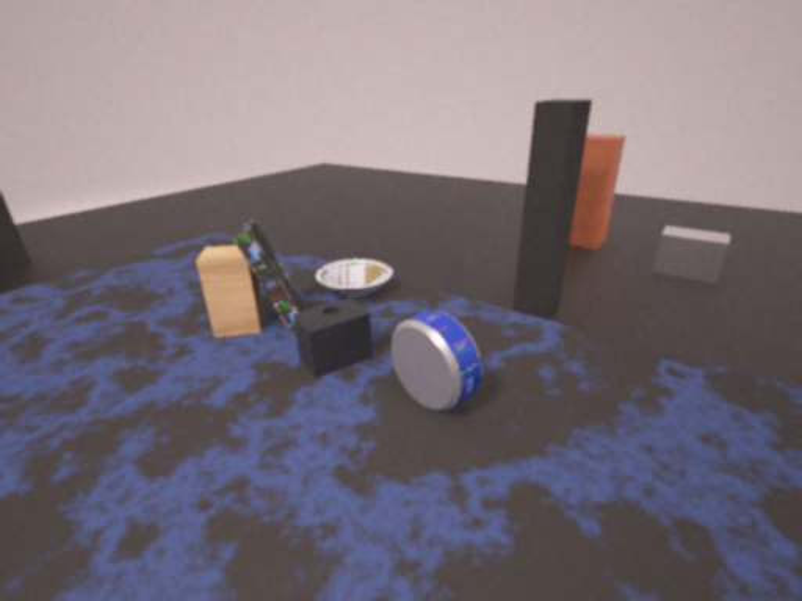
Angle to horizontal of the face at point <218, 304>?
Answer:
90°
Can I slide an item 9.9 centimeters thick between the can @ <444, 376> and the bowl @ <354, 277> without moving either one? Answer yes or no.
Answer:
yes
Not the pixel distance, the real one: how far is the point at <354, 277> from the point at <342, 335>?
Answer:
22.2 centimeters
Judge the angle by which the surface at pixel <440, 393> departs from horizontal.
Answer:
90°
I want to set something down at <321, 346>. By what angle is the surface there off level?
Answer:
90°
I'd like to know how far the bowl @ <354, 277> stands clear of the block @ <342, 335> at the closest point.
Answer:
8.3 centimeters
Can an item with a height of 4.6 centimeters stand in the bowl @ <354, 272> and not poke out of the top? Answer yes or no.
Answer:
no
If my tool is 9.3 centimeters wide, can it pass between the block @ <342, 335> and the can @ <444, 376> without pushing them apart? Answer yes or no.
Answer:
no
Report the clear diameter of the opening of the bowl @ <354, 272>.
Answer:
9.9 centimeters
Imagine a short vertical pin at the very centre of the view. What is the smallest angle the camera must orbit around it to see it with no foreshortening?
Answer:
26°
